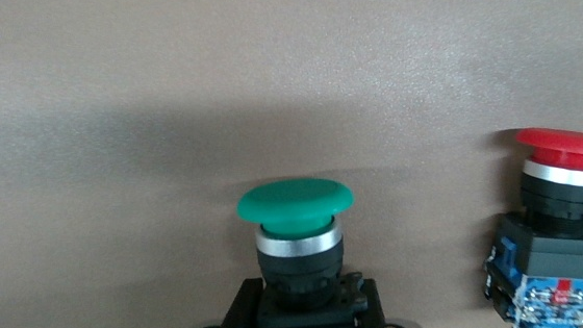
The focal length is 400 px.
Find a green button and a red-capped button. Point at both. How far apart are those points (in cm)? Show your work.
Green button: pixel (297, 208), depth: about 12.4 cm
Red-capped button: pixel (558, 147), depth: about 14.1 cm
Offset in the image plane: about 9.2 cm
Depth offset = 14.1 - 12.4 = 1.7 cm
Distance = sqrt(offset in the image plane^2 + depth offset^2) = sqrt(9.2^2 + 1.7^2) = 9.4 cm
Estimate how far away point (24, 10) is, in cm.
15.2
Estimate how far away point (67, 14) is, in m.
0.153
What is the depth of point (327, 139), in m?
0.164
